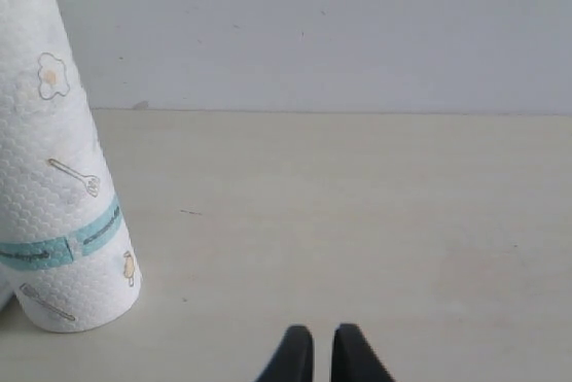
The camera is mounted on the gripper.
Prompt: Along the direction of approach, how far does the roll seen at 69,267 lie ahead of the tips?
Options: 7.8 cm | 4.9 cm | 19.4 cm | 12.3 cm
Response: 19.4 cm

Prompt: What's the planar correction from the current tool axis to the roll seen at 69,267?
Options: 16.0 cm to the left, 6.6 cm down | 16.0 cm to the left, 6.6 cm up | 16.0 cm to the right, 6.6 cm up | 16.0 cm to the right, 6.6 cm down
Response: 16.0 cm to the left, 6.6 cm down

